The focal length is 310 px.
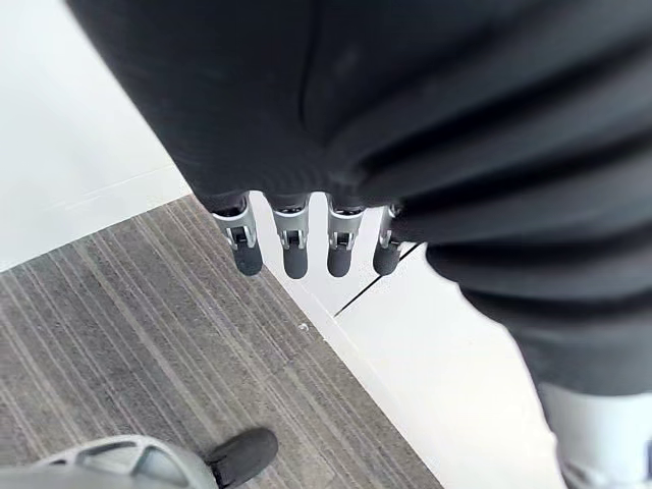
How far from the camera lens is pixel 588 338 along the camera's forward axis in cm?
6.1

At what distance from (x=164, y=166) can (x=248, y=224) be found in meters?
0.604

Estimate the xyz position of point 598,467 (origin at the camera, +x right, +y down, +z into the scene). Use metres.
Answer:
(0.077, 0.063, 0.088)

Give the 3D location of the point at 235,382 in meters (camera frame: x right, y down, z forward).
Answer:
(-0.183, 0.243, 0.575)

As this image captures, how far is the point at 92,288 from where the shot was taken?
0.554 meters

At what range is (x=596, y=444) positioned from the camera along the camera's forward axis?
0.079 m

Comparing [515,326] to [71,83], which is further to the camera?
[71,83]

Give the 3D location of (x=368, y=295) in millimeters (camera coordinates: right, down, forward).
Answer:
(52, 67, 470)

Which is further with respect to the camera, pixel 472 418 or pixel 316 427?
pixel 316 427

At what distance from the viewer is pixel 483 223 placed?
62mm

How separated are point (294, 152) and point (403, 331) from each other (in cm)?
42.4

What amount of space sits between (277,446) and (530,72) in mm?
650

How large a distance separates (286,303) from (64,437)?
1.332 feet

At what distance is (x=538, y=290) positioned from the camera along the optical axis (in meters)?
0.063

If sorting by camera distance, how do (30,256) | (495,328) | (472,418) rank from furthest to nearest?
(30,256), (472,418), (495,328)

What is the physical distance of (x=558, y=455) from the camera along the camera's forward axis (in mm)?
98

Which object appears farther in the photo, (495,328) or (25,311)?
(25,311)

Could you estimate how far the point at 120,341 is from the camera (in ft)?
1.768

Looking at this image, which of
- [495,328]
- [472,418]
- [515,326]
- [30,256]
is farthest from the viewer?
[30,256]

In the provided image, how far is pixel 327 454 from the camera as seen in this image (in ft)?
1.896

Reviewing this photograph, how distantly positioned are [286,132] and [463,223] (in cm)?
4.1

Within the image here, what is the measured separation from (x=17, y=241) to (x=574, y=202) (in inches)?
28.50

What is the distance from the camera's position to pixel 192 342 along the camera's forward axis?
22.67 inches
